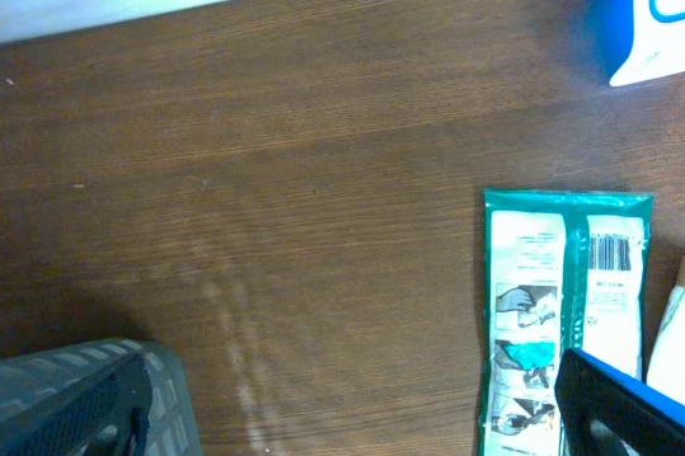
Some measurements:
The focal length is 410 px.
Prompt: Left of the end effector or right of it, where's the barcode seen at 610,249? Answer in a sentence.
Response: To reach the barcode seen at 610,249, the hand has to go right.

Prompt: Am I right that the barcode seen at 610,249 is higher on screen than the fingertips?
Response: Yes.

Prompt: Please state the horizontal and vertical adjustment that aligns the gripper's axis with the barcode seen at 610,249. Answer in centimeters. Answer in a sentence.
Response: Aligning the claw with the barcode seen at 610,249 in the gripper's frame takes 21.4 centimeters right and 9.5 centimeters down.

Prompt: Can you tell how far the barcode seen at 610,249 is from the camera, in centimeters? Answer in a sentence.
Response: From the viewpoint of this photo, the barcode seen at 610,249 is 34.5 centimeters away.

